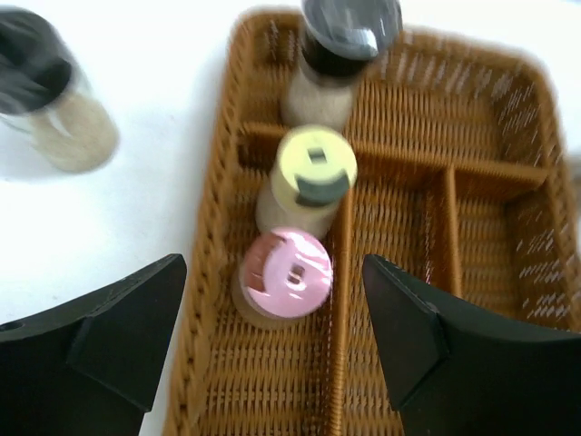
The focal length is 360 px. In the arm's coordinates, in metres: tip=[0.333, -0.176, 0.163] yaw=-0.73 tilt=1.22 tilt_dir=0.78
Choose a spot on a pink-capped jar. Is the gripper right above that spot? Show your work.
Pink-capped jar: at (283, 279)
Where the gripper would land: (263, 277)
Error right in the image ≈ 0.010 m
Error up in the image ≈ -0.001 m
Image right, in the arm's axes = (cos(yaw), sin(yaw)) = (cos(-0.73), sin(-0.73)) = (0.745, -0.667)
Image up, in the arm's axes = (-sin(yaw), cos(yaw)) = (0.667, 0.745)
Move = error right * image right + error up * image up = 0.010 * (0.745, -0.667) + (-0.001) * (0.667, 0.745) = (0.007, -0.007) m
Goal = tip + move = (0.333, -0.176) + (0.007, -0.007) = (0.340, -0.183) m
Distance to move = sqrt(0.007^2 + (-0.007)^2) = 0.010 m
Lined up (within 0.02 m)? 0.010 < 0.02, so yes
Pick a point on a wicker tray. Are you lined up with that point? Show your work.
Wicker tray: at (467, 231)
Where the gripper would land: (263, 277)
Error right in the image ≈ 0.199 m
Error up in the image ≈ 0.065 m
Image right, in the arm's axes = (cos(yaw), sin(yaw)) = (cos(-0.73), sin(-0.73)) = (0.745, -0.667)
Image up, in the arm's axes = (-sin(yaw), cos(yaw)) = (0.667, 0.745)
Move = error right * image right + error up * image up = 0.199 * (0.745, -0.667) + 0.065 * (0.667, 0.745) = (0.192, -0.084) m
Goal = tip + move = (0.333, -0.176) + (0.192, -0.084) = (0.525, -0.260) m
Distance to move = sqrt(0.192^2 + (-0.084)^2) = 0.210 m
Lined up (within 0.02 m)? 0.210 >= 0.02, so no
